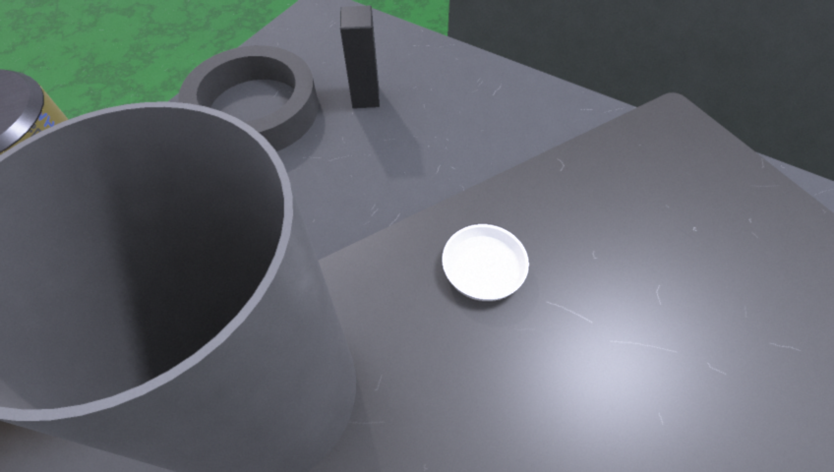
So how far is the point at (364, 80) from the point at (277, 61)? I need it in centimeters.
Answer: ~8.0 centimeters
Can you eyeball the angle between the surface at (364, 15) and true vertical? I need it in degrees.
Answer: ~90°
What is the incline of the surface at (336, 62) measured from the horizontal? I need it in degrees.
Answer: ~0°
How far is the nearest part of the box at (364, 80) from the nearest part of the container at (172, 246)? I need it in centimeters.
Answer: ~17.9 centimeters
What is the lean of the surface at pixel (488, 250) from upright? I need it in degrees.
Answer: ~90°
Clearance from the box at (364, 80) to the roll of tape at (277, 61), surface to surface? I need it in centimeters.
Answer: ~2.8 centimeters
